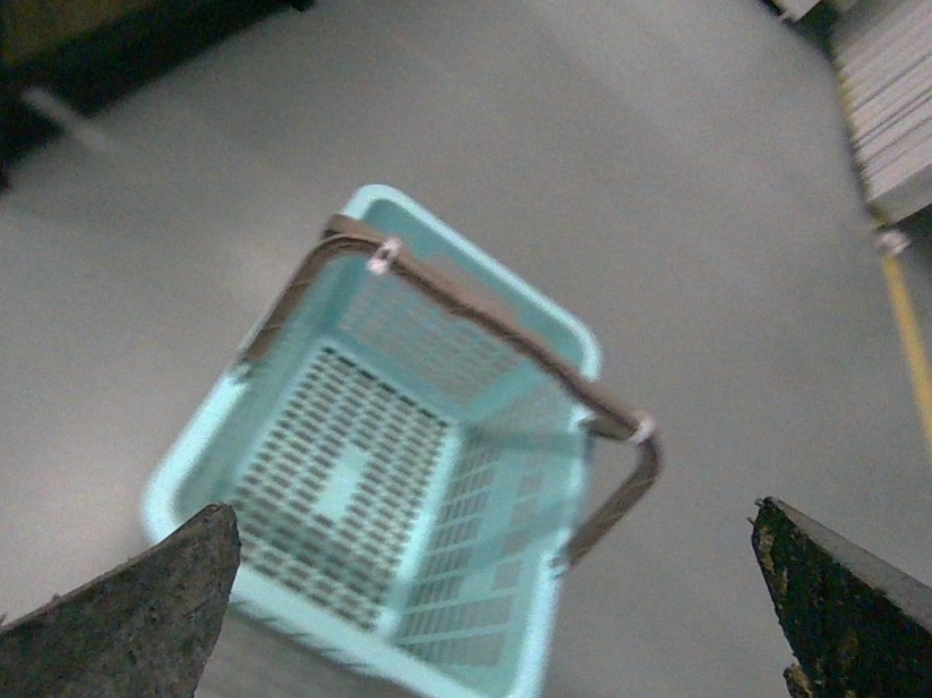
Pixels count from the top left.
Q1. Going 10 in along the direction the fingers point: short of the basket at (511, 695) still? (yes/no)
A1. no

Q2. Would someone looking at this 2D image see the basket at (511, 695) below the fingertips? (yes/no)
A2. yes

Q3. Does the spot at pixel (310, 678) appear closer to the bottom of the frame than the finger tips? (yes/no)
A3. yes

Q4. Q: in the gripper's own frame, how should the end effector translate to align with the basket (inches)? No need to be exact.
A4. right: 2, down: 12

